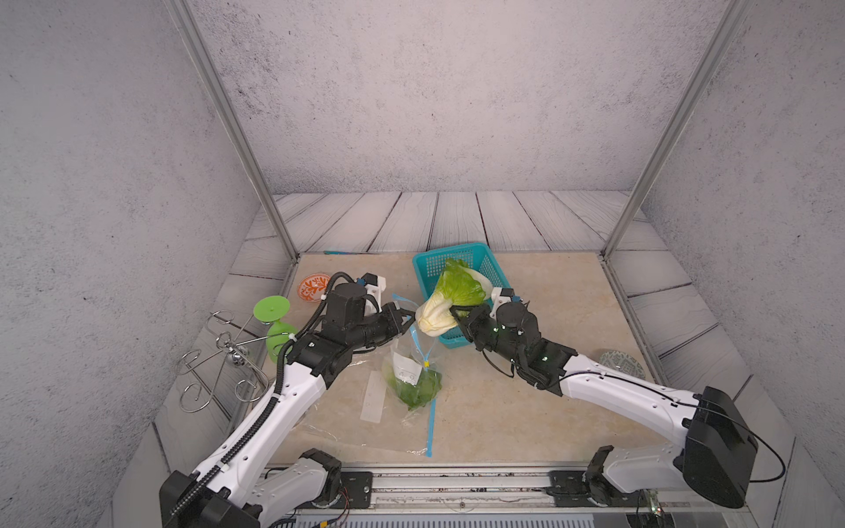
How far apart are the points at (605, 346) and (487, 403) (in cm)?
40.4
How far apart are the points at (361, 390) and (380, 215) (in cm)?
58.0
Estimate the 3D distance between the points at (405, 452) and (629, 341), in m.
0.732
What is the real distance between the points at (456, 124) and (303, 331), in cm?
68.7
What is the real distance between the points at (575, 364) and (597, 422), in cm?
40.5
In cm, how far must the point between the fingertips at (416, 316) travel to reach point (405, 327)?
6.0
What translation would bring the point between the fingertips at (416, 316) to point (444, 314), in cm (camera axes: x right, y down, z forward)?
6.4, -0.4, -1.0
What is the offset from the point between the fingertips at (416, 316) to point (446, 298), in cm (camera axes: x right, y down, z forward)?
7.0, -3.8, 1.8
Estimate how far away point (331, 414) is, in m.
0.860
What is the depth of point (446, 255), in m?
1.121
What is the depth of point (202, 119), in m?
0.795
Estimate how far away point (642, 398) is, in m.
0.475
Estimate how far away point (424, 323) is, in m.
0.711
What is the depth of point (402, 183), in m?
1.064
